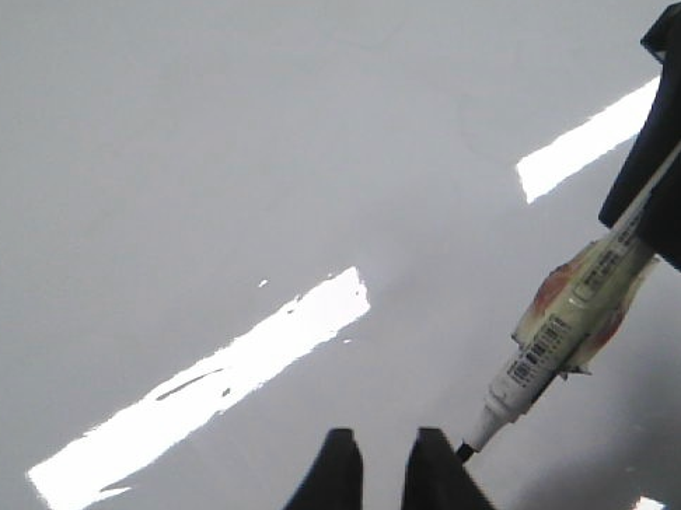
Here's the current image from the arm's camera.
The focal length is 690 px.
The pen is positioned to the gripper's right.
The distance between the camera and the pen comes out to 21 centimetres.
